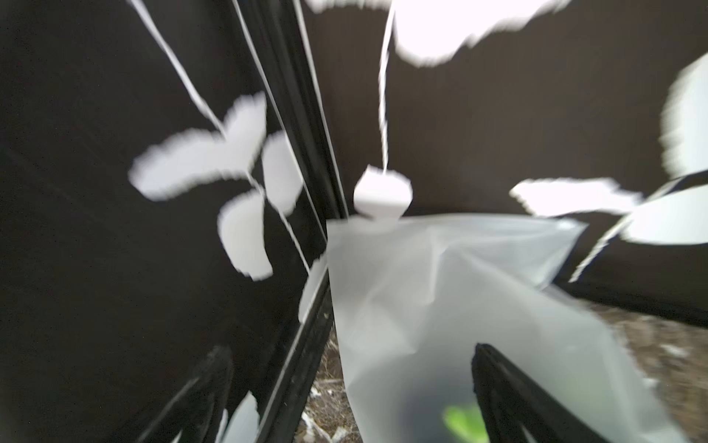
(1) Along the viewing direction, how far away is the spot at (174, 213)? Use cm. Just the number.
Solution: 16.2
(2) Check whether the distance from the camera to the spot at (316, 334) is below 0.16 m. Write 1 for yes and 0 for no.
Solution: 0
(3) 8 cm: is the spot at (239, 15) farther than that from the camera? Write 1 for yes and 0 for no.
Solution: 1
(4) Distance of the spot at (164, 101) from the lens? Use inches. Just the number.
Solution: 5.8
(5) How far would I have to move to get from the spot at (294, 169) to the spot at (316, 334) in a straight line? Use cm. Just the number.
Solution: 18.5
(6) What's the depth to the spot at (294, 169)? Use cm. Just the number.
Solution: 28.1
